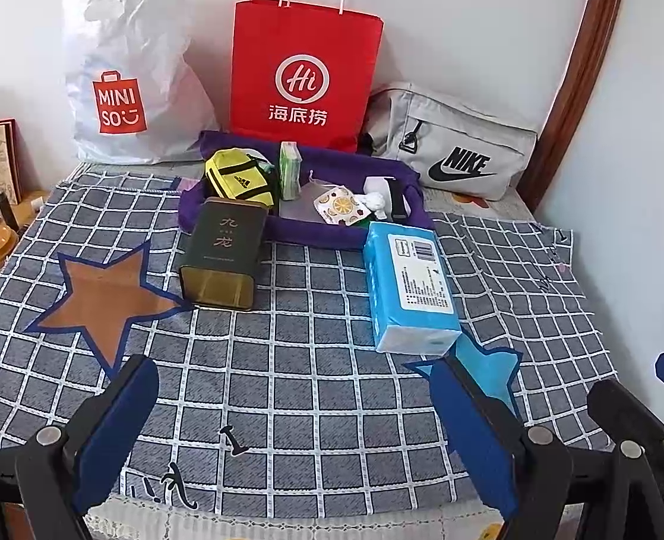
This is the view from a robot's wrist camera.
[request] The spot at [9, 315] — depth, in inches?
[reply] 12 in
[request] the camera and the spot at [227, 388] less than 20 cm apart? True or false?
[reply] false
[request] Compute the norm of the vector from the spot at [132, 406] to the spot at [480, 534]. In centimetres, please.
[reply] 36 cm
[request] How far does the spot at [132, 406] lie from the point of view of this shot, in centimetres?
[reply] 9 cm
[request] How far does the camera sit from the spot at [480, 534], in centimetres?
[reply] 27 cm
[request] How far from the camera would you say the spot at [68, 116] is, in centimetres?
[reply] 60 cm
